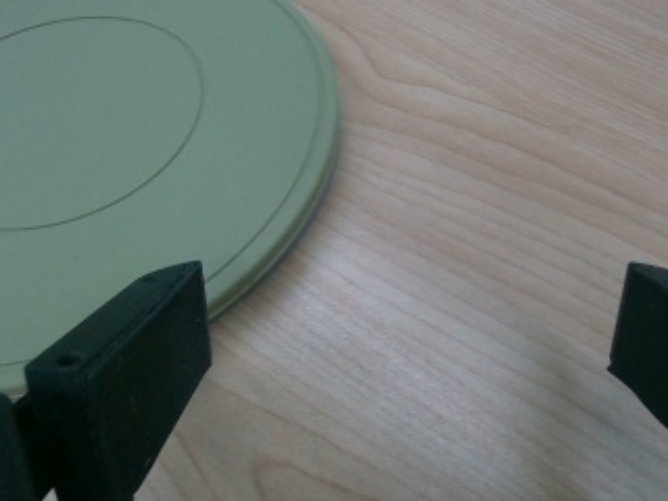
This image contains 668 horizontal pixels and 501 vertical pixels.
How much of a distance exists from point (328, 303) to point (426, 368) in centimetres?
3.1

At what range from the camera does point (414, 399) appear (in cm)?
11.0

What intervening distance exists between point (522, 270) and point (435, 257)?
25mm

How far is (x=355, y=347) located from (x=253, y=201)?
0.160 feet

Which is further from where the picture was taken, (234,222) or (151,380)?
(234,222)

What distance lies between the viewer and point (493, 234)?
0.422 ft

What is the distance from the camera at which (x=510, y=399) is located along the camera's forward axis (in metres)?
0.11

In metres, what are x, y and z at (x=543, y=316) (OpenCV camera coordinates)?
(0.056, 0.018, 0.117)

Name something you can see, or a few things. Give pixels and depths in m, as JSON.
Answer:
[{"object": "plate", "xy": [86, 136], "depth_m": 0.139}]

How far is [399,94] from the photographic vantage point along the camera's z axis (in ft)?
0.51

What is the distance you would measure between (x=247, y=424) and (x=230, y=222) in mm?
52

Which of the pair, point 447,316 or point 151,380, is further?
point 447,316

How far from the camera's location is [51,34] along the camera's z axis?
0.16 m

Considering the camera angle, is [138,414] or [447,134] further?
[447,134]

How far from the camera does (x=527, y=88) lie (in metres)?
0.15

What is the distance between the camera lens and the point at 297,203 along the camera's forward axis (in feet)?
0.42

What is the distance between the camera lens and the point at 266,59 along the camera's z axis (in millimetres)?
149

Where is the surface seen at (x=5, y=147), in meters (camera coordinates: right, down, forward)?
(-0.096, -0.030, 0.140)
